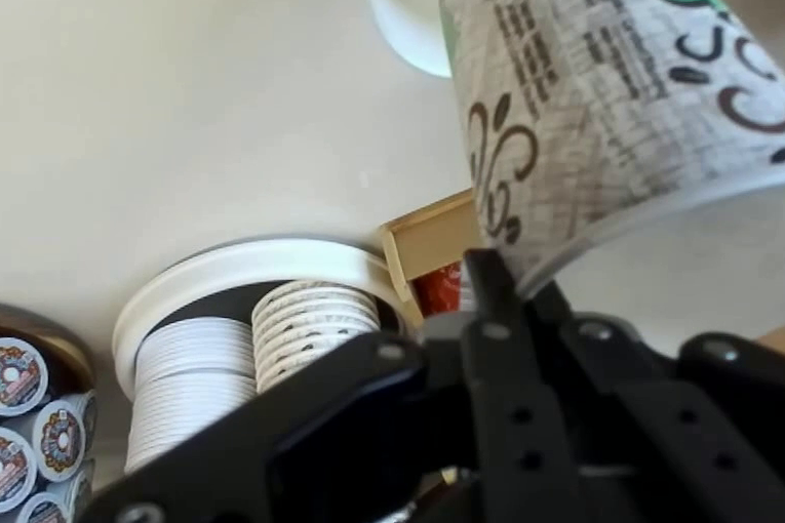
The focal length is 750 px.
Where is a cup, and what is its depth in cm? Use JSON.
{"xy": [677, 195], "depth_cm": 12.8}
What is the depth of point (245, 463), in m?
0.094
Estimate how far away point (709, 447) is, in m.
0.091
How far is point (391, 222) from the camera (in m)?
0.515
